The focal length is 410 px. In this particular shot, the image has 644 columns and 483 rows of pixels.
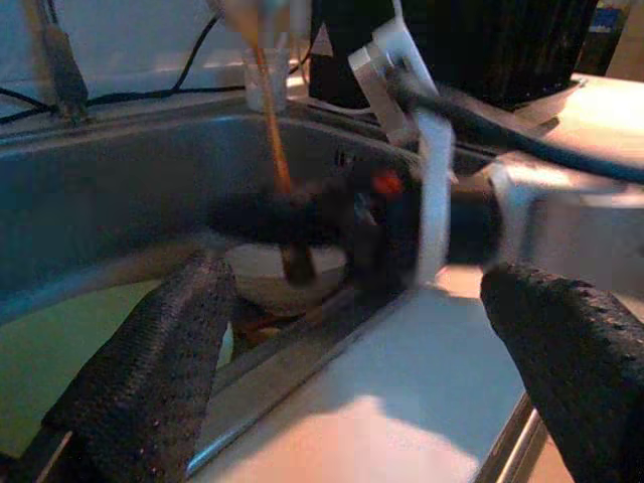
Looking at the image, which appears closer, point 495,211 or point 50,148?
point 495,211

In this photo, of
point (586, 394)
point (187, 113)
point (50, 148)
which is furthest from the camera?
point (187, 113)

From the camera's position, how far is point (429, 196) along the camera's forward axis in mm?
177

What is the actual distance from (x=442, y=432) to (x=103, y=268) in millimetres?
426

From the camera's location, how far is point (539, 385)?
0.260ft

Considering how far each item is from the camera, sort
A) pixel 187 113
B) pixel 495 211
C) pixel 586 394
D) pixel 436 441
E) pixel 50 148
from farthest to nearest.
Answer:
pixel 187 113
pixel 50 148
pixel 495 211
pixel 436 441
pixel 586 394

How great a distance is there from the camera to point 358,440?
0.153m

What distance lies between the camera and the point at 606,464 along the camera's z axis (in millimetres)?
63

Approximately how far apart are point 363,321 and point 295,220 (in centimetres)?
6.3

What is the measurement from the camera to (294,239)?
0.723 ft

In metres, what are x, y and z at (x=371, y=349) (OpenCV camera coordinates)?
(0.023, 0.051, 0.191)

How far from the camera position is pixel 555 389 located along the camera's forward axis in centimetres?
7.4

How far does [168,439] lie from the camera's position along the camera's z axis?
67mm

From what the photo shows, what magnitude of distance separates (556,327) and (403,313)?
13.7 cm

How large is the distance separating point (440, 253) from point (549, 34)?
48.2cm

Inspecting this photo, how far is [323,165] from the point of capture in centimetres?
51.3

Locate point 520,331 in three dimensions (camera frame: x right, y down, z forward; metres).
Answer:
(0.043, 0.019, 0.087)

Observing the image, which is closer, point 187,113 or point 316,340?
point 316,340

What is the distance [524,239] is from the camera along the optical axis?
0.181 metres

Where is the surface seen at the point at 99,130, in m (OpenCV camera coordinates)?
(-0.240, -0.120, 0.428)

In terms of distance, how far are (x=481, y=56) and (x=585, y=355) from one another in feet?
1.448

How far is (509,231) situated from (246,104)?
0.449 m

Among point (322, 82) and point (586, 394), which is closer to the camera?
point (586, 394)
